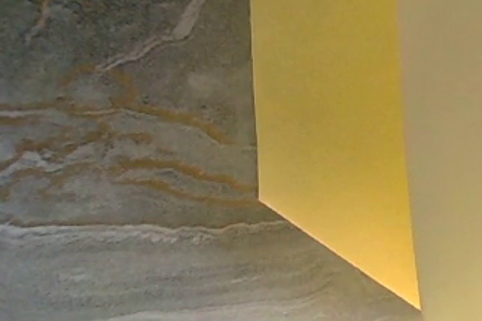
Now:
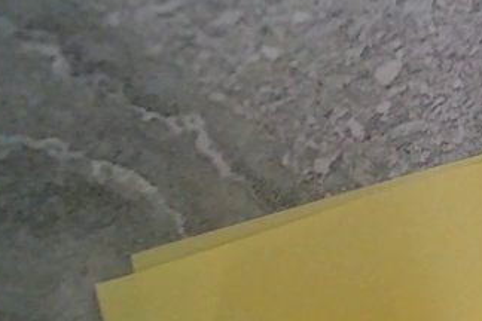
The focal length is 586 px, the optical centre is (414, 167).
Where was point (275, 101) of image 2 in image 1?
out of view
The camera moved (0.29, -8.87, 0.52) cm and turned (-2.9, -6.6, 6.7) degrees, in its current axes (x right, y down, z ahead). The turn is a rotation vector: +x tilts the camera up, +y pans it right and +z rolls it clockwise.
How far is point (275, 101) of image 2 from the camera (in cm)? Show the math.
Same point in image 1: out of view, so can't triangulate
Depth by eye ≈ 6.4 cm
